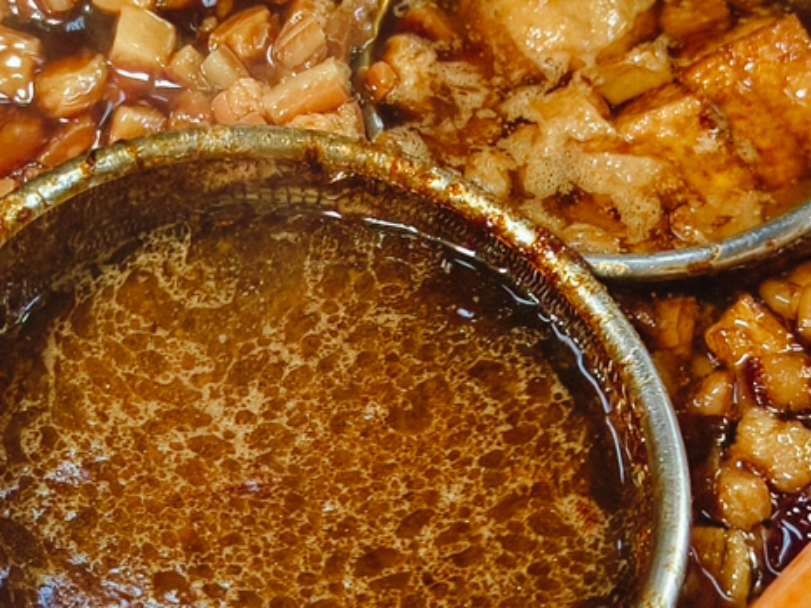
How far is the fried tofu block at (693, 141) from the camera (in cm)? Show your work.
Endpoints: (642, 98), (733, 194)
Real span ≈ 3.7 cm
Span in the image = sqrt((733 - 642)^2 + (194 - 98)^2) = 132 px
Focal length ≈ 2040 px
Depth = focal length * real span / span in the image = 2040 * 3.7 / 132 = 57.2 cm
